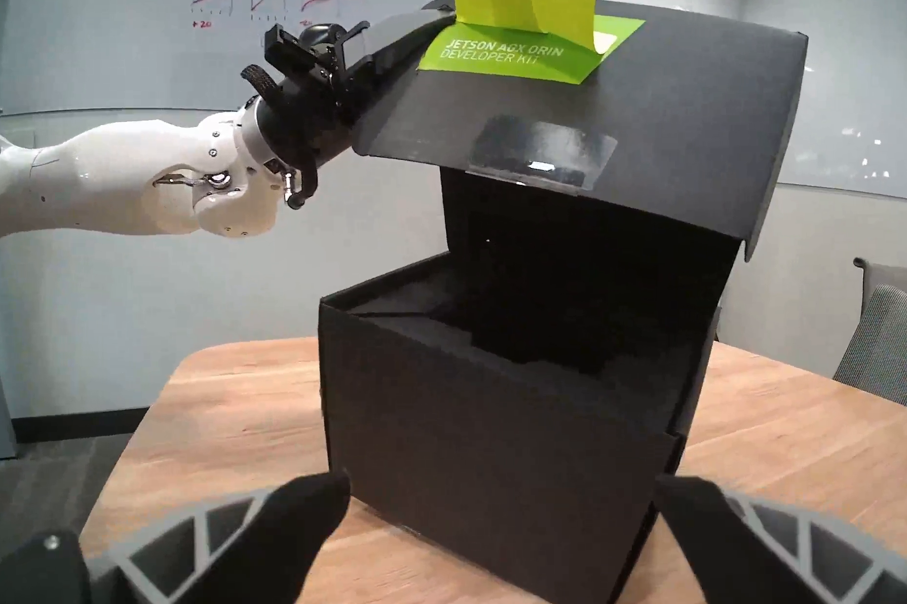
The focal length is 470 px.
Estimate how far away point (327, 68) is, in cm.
31.7
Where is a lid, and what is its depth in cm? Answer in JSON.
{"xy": [678, 127], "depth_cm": 24.1}
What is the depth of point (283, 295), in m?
1.856
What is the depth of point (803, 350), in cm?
248.1
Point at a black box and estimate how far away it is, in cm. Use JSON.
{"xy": [513, 381], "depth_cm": 24.6}
